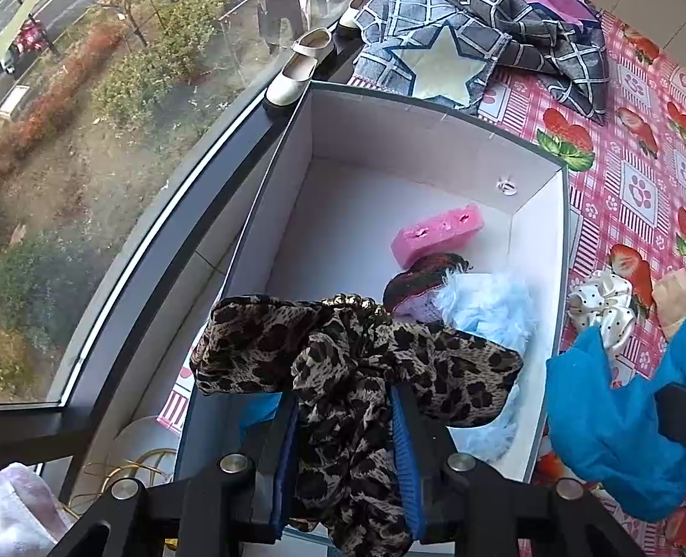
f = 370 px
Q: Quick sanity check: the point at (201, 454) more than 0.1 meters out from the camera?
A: yes
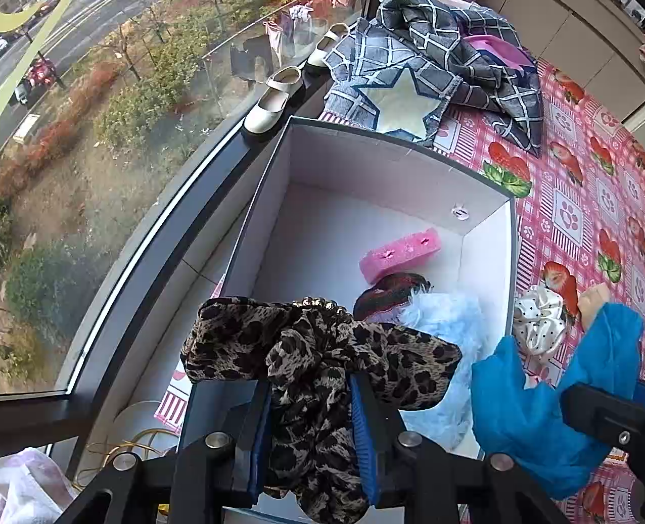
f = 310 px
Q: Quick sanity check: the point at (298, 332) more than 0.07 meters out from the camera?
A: yes
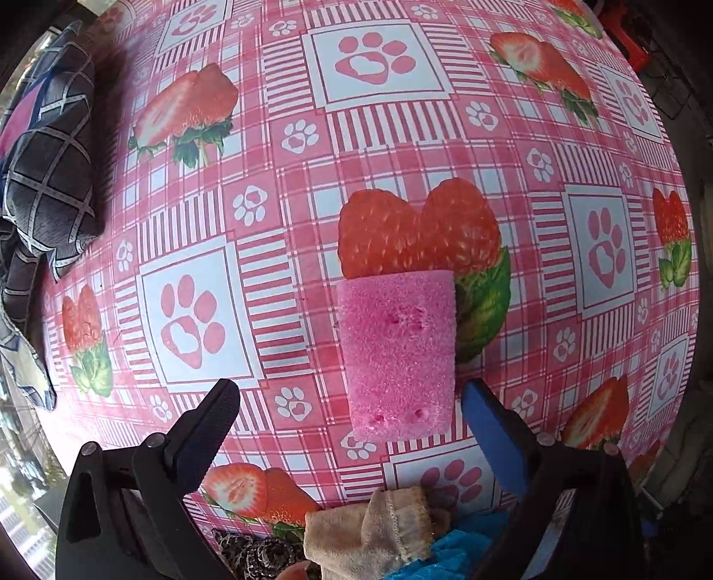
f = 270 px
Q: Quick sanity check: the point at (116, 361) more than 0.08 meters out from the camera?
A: yes
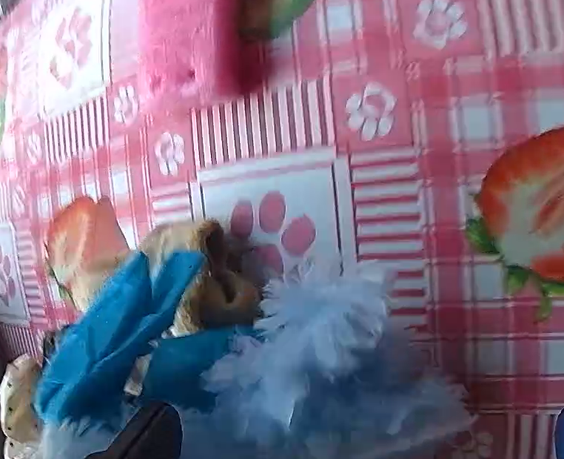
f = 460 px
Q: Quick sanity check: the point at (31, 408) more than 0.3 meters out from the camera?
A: no
